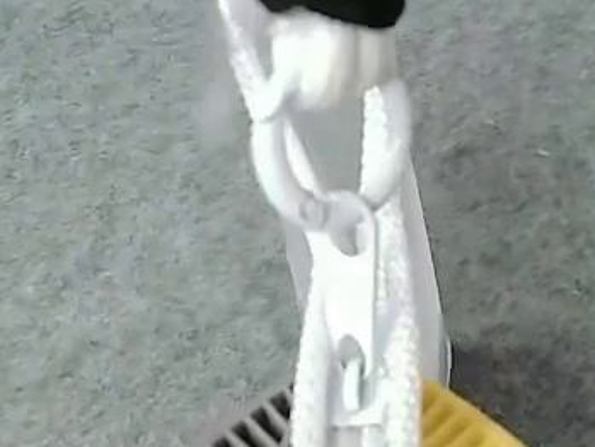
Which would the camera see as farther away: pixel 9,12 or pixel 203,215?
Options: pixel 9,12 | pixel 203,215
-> pixel 9,12
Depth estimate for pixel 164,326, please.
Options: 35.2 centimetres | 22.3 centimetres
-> 35.2 centimetres
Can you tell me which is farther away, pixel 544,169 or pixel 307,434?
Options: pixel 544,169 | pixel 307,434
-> pixel 544,169
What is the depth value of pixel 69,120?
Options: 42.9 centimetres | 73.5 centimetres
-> 42.9 centimetres
